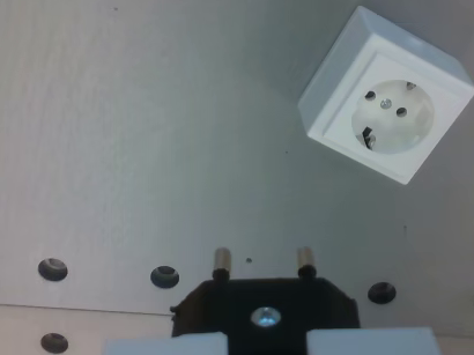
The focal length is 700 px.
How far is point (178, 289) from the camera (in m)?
0.45
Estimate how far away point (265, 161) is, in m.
0.41
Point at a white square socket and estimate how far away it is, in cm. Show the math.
Position in the image: (384, 95)
Edges: (323, 62), (443, 134)
Size in the image = √((443 - 323)² + (134 - 62)²) = 140 px
True size ≈ 7.5 cm
Distance from the camera = focal length · true size / size in the image = 700 · 7.5 / 140 = 37.5 cm
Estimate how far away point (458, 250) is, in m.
0.44
